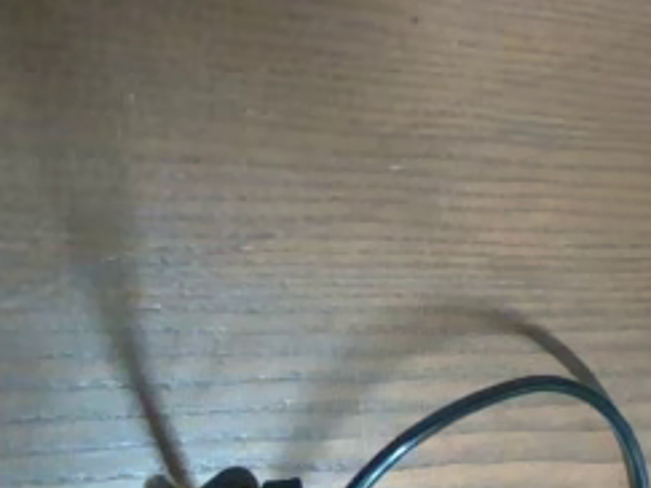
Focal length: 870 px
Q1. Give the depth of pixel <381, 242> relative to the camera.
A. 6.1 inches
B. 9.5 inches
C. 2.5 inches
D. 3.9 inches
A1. B. 9.5 inches

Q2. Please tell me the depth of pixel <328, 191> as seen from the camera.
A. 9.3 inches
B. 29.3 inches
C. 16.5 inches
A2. A. 9.3 inches

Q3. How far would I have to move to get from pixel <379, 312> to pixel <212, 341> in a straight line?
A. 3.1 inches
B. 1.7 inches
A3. B. 1.7 inches

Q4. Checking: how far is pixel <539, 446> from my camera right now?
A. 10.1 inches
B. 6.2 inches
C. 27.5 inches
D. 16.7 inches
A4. A. 10.1 inches

